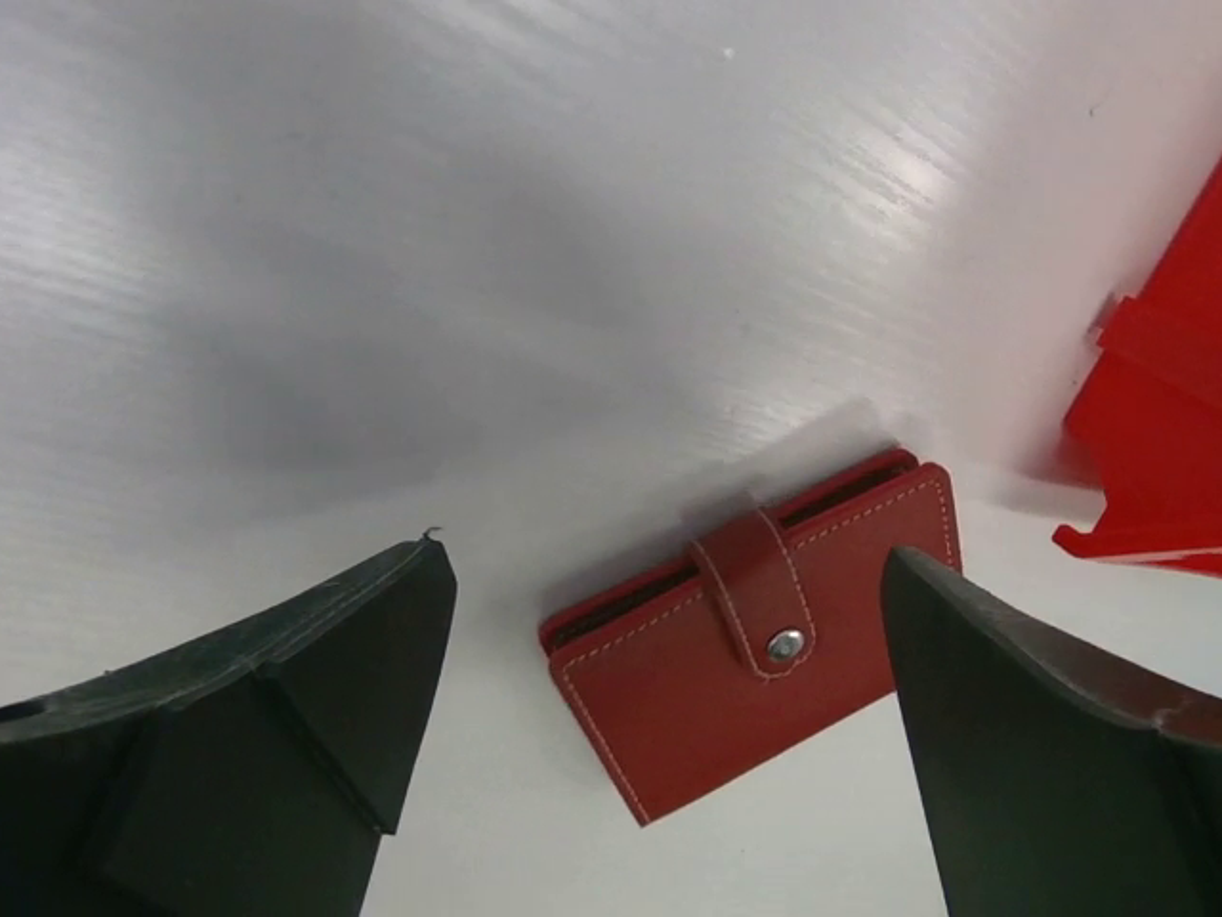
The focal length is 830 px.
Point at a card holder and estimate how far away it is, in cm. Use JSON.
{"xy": [720, 658], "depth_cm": 20.3}
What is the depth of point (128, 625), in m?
0.163
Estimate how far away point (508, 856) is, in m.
0.239
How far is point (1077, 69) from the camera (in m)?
0.182
